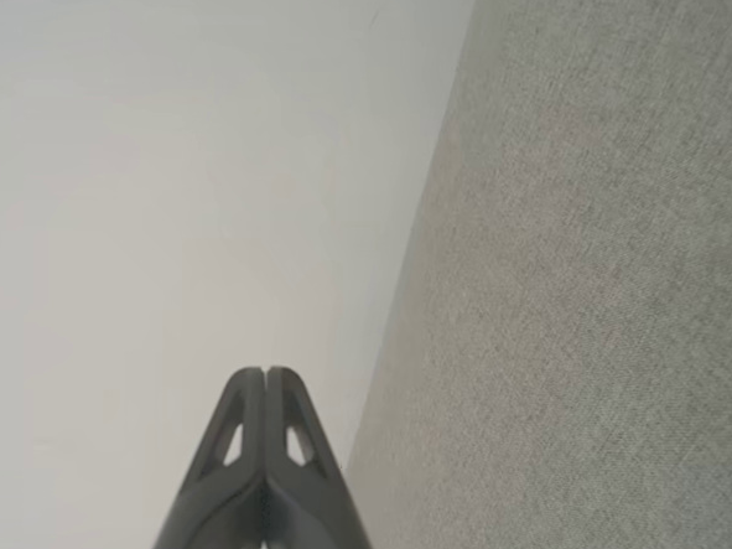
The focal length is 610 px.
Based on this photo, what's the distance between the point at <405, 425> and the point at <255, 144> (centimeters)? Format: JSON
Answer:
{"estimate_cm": 26.3}
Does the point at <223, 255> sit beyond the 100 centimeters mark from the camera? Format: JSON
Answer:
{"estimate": false}
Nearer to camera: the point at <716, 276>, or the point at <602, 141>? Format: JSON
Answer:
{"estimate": "point at <716, 276>"}
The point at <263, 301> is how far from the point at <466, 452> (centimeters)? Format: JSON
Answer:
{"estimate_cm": 31.3}
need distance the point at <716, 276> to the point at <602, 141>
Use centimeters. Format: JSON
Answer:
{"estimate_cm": 6.4}
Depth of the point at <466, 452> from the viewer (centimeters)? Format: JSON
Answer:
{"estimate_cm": 28.5}
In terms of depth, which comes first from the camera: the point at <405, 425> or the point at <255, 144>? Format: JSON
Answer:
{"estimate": "point at <405, 425>"}
